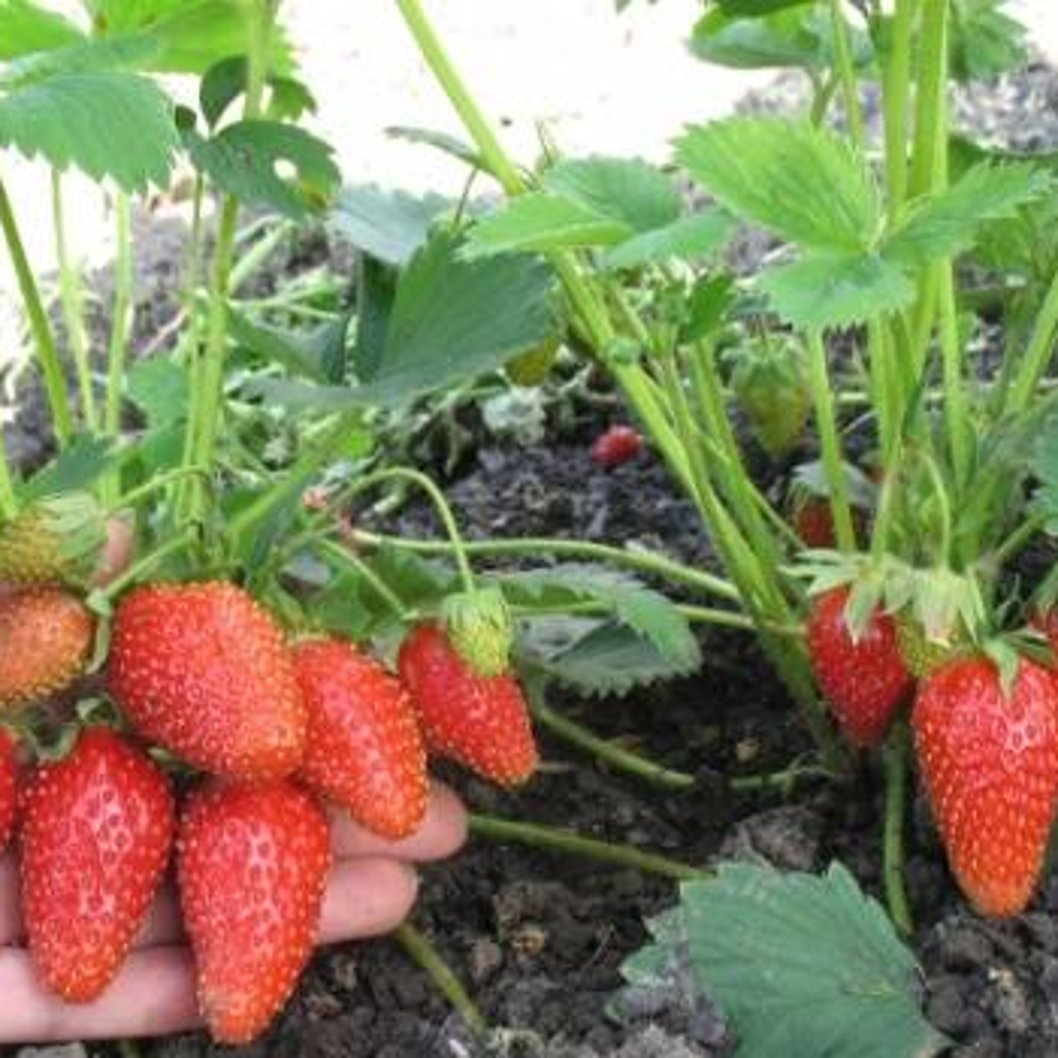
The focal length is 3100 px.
Range to the strawberry leaf at x=808, y=983?
20.3 inches
What is the distance between the camera and the ripe red strawberry at x=92, y=860?
21.4 inches
Looking at this photo, what's the depth of the strawberry cluster at x=131, y=781?
21.6 inches
Work out how far the serrated green leaf at x=442, y=327 is from the strawberry leaf at x=808, y=983.
5.1 inches
For the log: distance between the ripe red strawberry at x=92, y=860 and the spot at pixel x=95, y=944?
0.6 inches
What is the depth value of the spot at pixel x=575, y=914?
23.6 inches
What's the z-distance of the serrated green leaf at x=442, y=327 from the camera?
21.3 inches
